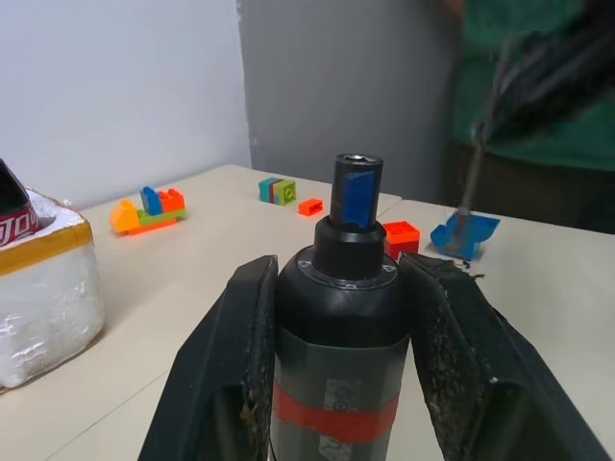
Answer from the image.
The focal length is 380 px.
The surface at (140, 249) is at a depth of 44.8 cm.
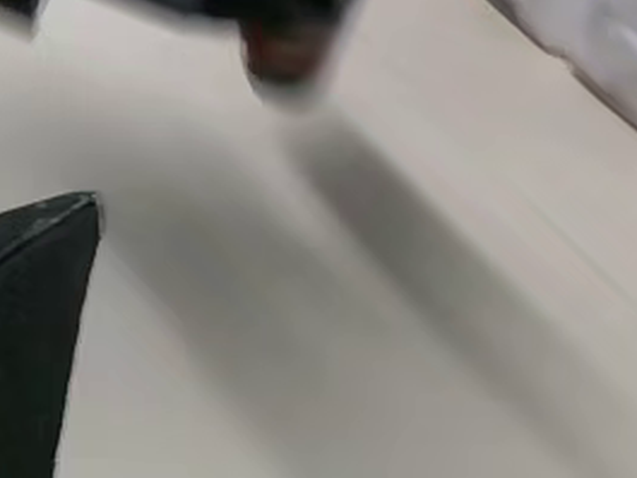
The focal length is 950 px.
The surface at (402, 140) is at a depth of 39.8 cm.
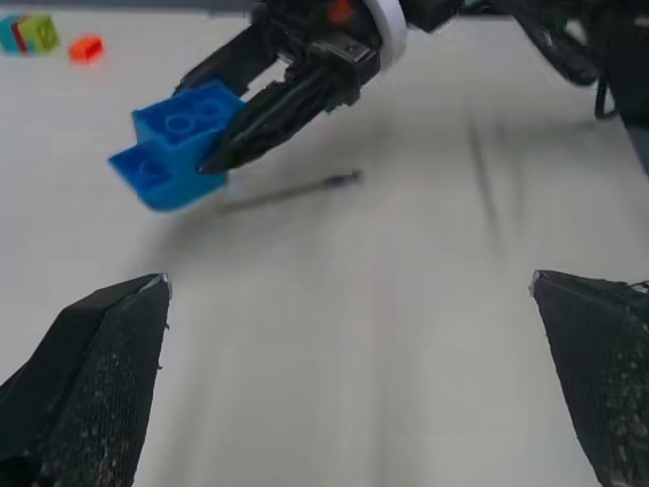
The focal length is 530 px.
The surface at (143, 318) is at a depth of 8.8 cm.
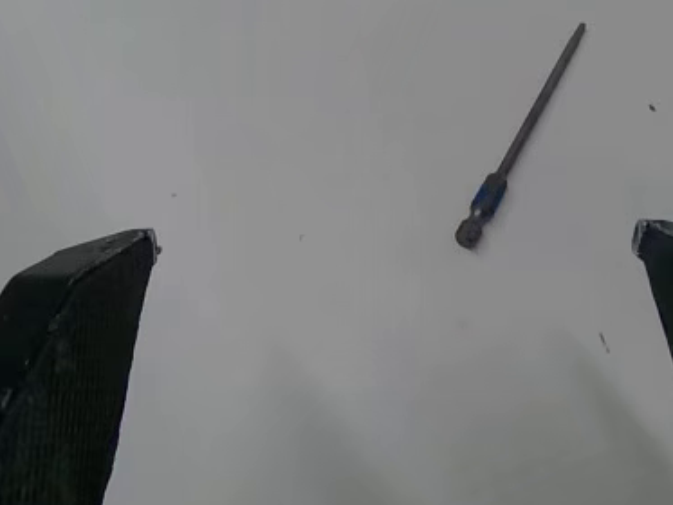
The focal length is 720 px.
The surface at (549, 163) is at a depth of 22.1 cm.
